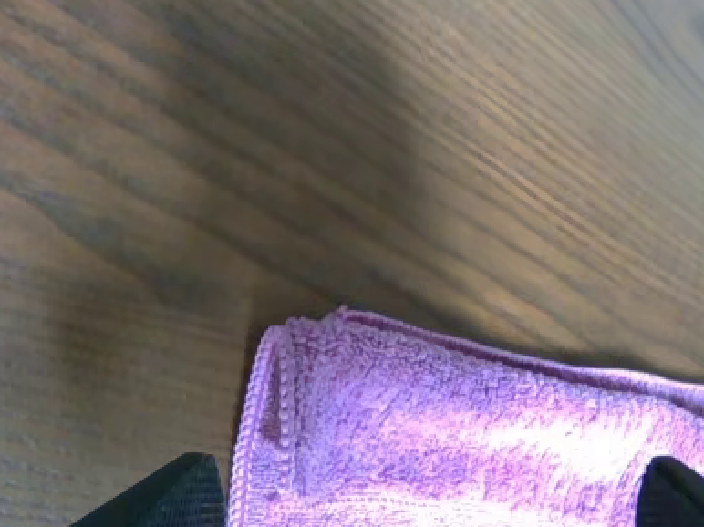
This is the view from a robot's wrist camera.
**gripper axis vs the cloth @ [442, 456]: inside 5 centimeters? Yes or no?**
No.

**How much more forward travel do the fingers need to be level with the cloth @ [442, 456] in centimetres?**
8

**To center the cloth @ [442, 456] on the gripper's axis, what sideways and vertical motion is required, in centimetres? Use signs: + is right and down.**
(1, 7)

